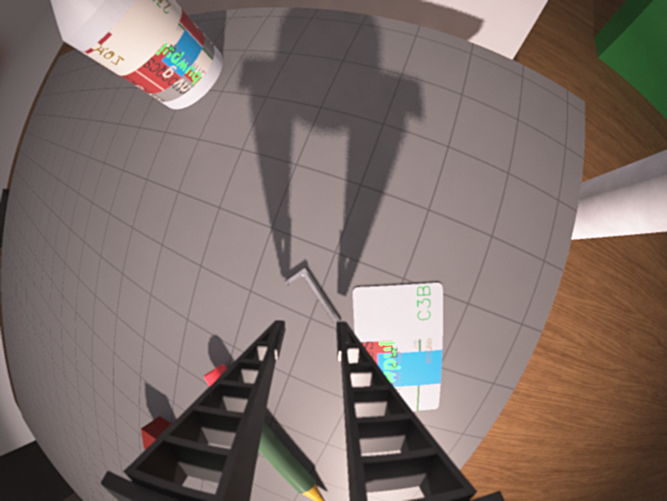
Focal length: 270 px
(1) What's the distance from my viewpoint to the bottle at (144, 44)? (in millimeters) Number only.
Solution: 108
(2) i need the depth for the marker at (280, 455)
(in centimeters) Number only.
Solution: 15.4
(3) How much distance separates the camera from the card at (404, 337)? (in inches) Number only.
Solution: 6.1
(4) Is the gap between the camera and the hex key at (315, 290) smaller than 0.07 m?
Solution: no
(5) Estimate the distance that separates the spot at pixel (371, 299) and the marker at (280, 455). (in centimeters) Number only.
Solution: 13.1
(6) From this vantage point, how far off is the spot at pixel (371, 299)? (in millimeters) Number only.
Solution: 159
